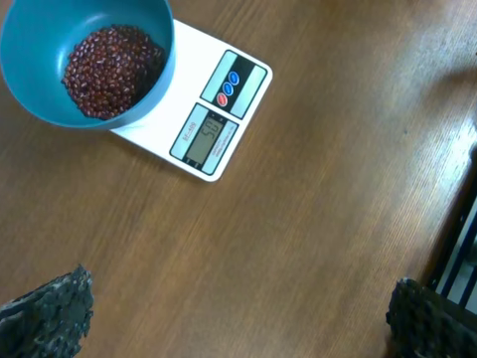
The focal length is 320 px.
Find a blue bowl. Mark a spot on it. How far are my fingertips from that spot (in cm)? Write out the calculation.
Where the fingertips would meet: at (243, 293), depth ~ 9.5 cm
Blue bowl: at (32, 45), depth ~ 32.9 cm
Forward = object depth - fingertip depth = 32.9 - 9.5 = 23.4 cm
Right of the fingertips ~ -22.0 cm
Down from the fingertips ~ -17.2 cm
Total distance = sqrt(forward**2 + right**2 + down**2) = sqrt(23.4**2 + (-22.0)**2 + (-17.2)**2) = 36.4 cm
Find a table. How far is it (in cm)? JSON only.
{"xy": [326, 199], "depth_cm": 37.0}
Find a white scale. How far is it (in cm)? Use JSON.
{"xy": [196, 55], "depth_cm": 37.5}
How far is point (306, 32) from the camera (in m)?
0.400
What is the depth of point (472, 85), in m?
0.383
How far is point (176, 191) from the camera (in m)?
0.378
